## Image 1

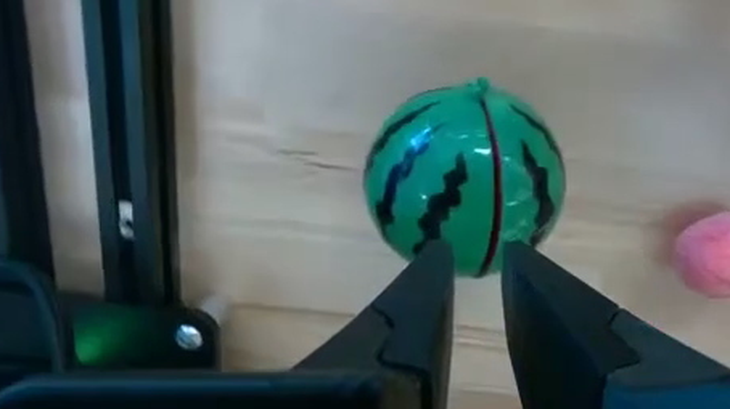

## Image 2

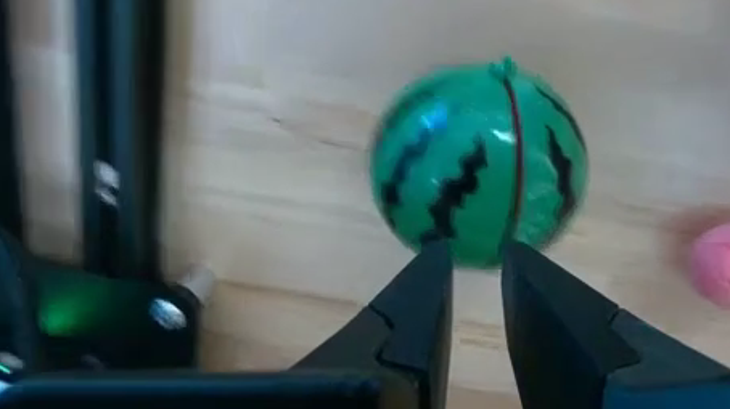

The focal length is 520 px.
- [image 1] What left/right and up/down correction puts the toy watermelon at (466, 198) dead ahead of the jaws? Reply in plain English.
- Roughly 0.1 in left and 0.1 in up.
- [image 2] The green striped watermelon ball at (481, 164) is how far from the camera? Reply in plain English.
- About 5.2 in from the camera.
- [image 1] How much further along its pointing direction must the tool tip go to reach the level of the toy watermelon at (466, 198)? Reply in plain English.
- 1.4 in or so.
